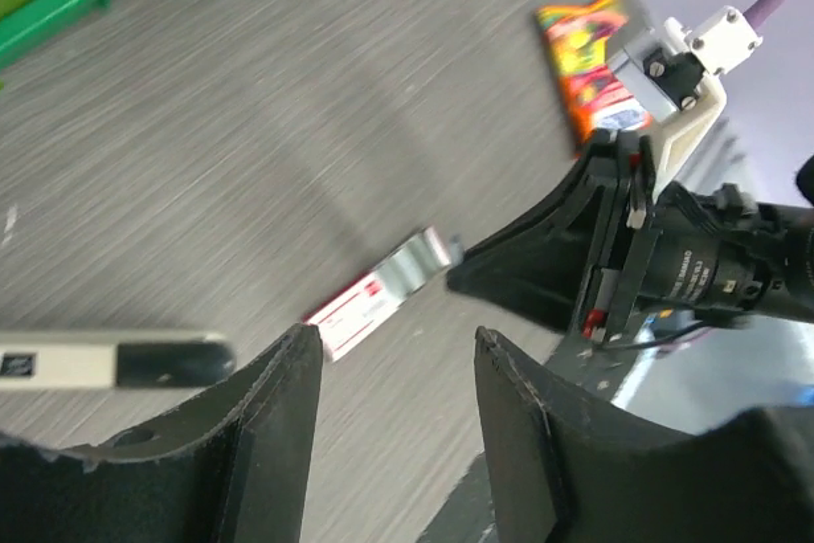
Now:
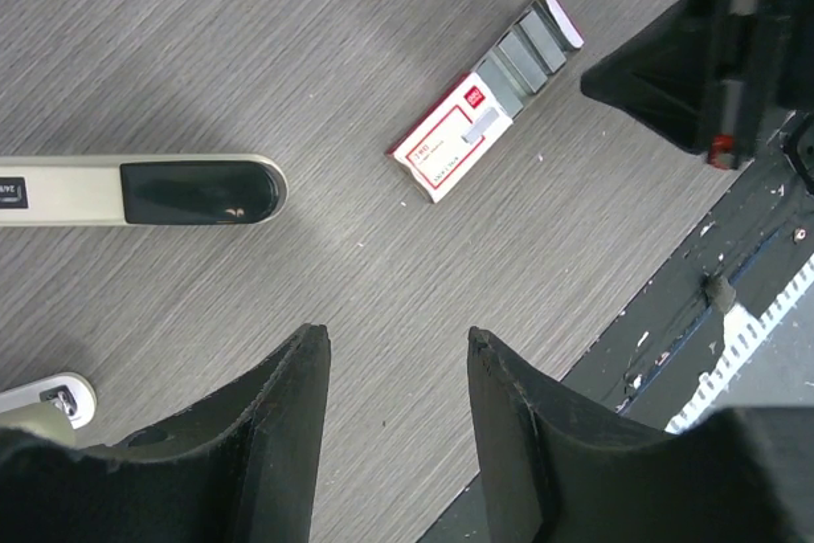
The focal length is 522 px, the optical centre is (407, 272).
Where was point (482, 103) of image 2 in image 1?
[377, 293]
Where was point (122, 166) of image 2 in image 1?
[119, 345]
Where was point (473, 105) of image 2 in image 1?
[371, 293]
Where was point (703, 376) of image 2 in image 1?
hidden
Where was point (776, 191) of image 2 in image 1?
[582, 354]
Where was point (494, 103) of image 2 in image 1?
[386, 294]
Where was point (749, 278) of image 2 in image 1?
hidden
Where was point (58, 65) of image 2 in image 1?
[61, 262]
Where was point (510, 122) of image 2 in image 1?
[397, 308]
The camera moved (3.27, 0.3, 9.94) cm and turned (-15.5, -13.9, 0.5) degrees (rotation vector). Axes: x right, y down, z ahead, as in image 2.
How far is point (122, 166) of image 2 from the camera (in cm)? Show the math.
In image 1: (119, 345)
Lens distortion: small
Corrected for the turn = (119, 345) rotated by (15.5, 13.9, -0.5) degrees = (268, 204)
Shift in x = 268 - 122 = 146 px
Pixels from centre = 268 - 407 = -139 px
Depth = (focal length * move right - pixels from centre * move ahead) / shift = (522 * 3.27 - (-139) * 9.94) / 146 = (1706.94 - (-1381.66)) / 146 = 3088.6 / 146 = 21.2 cm
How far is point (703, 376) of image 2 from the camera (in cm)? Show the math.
In image 1: hidden, so can't triangulate
Depth ~ 41.0 cm
